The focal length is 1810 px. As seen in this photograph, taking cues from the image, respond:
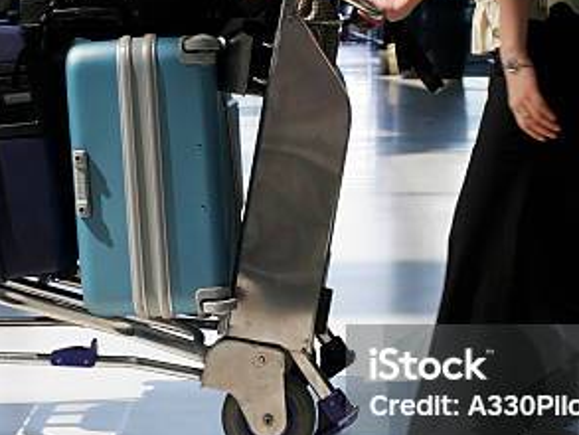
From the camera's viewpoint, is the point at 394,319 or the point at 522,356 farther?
the point at 394,319

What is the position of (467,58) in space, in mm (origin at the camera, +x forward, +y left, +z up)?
(16391, -1601, 1433)

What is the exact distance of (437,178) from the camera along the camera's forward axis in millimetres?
8034

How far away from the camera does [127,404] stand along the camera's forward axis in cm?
386

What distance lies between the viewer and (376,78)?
16020 millimetres

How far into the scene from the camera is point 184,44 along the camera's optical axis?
3218 mm

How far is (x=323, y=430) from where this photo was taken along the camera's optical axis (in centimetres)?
346

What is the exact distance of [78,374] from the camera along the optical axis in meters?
4.14

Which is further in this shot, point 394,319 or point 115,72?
point 394,319

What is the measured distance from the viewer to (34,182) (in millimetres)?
3347

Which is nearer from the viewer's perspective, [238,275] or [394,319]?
[238,275]

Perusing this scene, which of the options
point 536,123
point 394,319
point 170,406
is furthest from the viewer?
point 394,319

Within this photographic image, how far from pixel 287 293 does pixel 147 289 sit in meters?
0.26

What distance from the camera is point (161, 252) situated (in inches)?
131

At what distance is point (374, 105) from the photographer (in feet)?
41.4

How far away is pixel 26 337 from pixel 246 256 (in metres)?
1.41

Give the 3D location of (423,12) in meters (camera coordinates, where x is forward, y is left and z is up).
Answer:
(15.95, -1.18, 1.79)

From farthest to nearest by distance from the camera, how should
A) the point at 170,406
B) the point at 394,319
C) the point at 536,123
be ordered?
the point at 394,319 > the point at 170,406 > the point at 536,123

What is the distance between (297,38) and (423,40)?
41.8ft

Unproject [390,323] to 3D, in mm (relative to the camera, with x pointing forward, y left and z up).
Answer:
(4650, -258, -271)

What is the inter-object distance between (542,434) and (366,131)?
692 cm

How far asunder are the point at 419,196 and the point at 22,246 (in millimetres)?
4130

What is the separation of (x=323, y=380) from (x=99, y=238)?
49cm
